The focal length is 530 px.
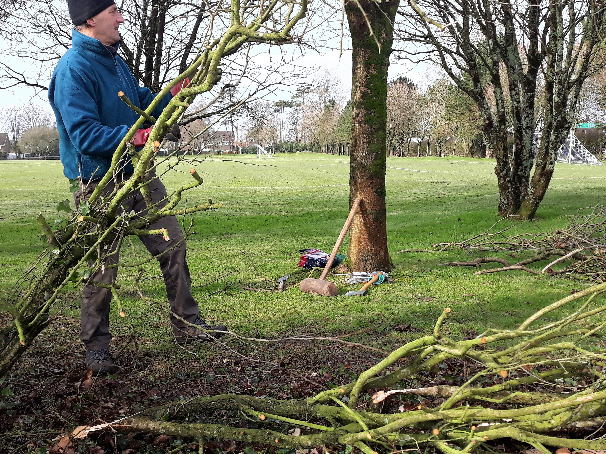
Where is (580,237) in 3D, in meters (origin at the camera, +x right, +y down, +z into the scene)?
(3.52, 0.14, 6.64)

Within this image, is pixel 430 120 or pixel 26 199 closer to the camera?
pixel 26 199

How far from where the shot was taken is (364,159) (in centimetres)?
641

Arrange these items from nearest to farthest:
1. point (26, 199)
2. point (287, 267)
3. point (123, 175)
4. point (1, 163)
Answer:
1. point (123, 175)
2. point (287, 267)
3. point (26, 199)
4. point (1, 163)

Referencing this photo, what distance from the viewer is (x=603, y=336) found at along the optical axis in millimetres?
4257

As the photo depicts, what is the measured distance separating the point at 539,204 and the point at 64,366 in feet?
34.5

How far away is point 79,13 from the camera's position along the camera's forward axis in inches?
140

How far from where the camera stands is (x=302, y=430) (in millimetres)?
2767

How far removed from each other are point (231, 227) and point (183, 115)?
918cm

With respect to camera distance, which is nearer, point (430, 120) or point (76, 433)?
point (76, 433)

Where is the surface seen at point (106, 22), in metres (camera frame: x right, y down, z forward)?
(-1.35, -1.40, 3.64)

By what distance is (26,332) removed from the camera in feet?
8.61

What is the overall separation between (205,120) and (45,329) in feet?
24.8

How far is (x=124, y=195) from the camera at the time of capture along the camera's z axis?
2.65 metres

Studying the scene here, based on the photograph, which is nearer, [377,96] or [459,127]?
[377,96]

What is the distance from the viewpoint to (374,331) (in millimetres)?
4719

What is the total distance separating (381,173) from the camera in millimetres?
6498

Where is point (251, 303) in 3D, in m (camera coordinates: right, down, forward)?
(-0.56, 0.83, 5.78)

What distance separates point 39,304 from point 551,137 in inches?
390

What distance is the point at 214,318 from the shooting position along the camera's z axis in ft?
17.0

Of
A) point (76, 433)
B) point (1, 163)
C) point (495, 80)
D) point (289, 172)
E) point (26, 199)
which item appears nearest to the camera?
point (76, 433)

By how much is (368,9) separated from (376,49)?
1.59ft

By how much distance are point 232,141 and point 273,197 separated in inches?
547
